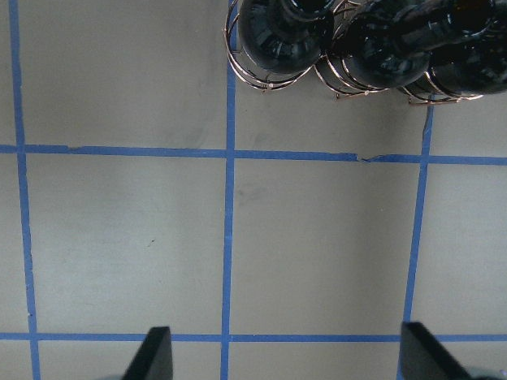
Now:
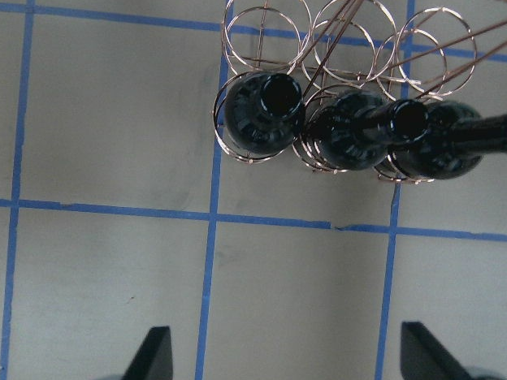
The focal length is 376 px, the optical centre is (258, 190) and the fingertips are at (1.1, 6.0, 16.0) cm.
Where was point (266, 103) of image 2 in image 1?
out of view
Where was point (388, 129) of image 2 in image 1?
[444, 24]
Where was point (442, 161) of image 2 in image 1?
[492, 72]
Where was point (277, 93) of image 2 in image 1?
out of view
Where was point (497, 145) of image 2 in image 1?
out of view
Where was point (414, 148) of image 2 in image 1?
[461, 57]
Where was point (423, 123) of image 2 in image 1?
[489, 11]
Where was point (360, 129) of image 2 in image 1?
[399, 35]
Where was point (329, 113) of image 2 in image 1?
[361, 21]
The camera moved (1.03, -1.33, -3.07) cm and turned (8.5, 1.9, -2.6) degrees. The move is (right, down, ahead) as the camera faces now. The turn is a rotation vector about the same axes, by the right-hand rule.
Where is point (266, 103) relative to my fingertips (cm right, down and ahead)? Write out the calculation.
In image 1: out of view, so can't triangulate
Depth ≈ 23.2 cm
Right of the camera = (x - centre x) · depth / focal length = (266 - 258) · 23.2 / 376 = 0.5 cm
Down from the camera = (y - centre y) · depth / focal length = (103 - 190) · 23.2 / 376 = -5.4 cm
From the fingertips = (right, down, depth) - fingertips = (0.5, -5.4, 23.2) - (1.1, 6.0, 16.0) = (-0.6, -11.4, 7.2) cm
Would closing now pinch that exact spot? no
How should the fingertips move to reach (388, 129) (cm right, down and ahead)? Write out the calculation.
In image 1: (444, 24)
Lens distortion: small
Without the rotation = (444, 24) rotated by (-8.5, -1.9, 2.6) degrees = (426, 97)
Disparity in x = 426 - 388 = 38 px
Pixels from centre = 426 - 258 = 168 px
Depth = (focal length · move right - pixels from centre · move ahead) / disparity = (376 · 1.03 - 168 · (-3.07)) / 38 = (387.28 - (-515.76)) / 38 = 903.04 / 38 = 23.8 cm
Right of the camera = (x - centre x) · depth / focal length = (388 - 258) · 23.8 / 376 = 8.2 cm
Down from the camera = (y - centre y) · depth / focal length = (129 - 190) · 23.8 / 376 = -3.9 cm
From the fingertips = (right, down, depth) - fingertips = (8.2, -3.9, 23.8) - (1.1, 6.0, 16.0) = (7.1, -9.9, 7.8) cm
Would closing now pinch that exact spot? no
